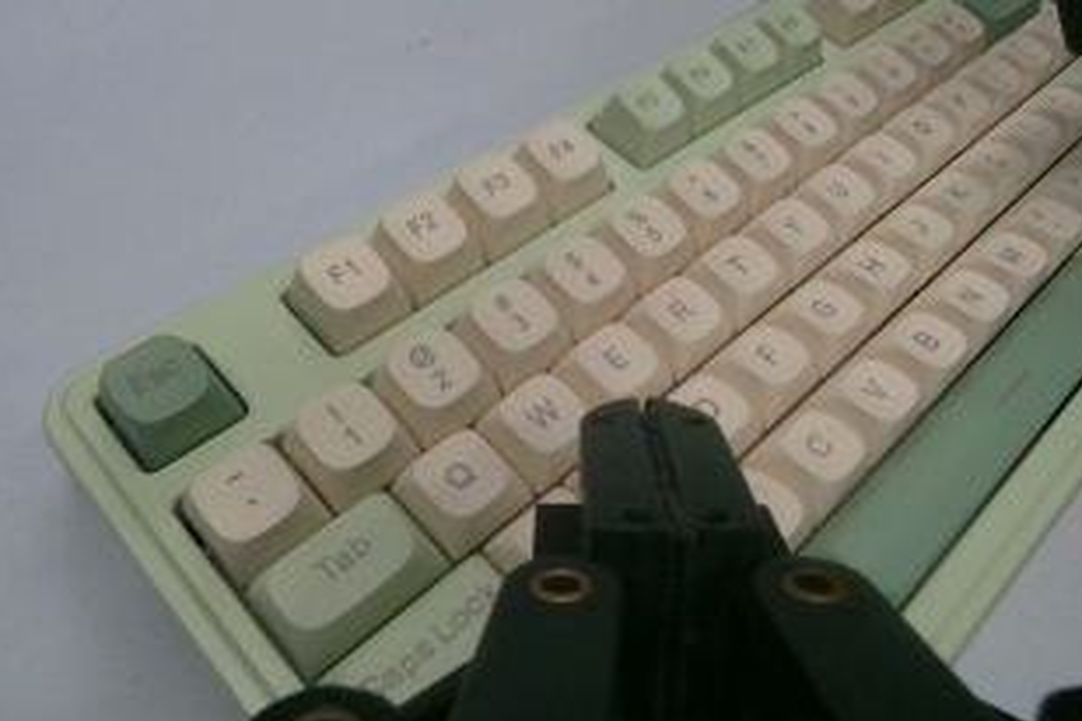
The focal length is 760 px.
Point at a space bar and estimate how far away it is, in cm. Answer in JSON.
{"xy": [887, 533], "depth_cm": 12.9}
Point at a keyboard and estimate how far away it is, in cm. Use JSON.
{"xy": [877, 236], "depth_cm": 17.0}
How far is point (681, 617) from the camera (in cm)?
7.2
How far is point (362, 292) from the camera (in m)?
0.14
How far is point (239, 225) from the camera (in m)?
0.20
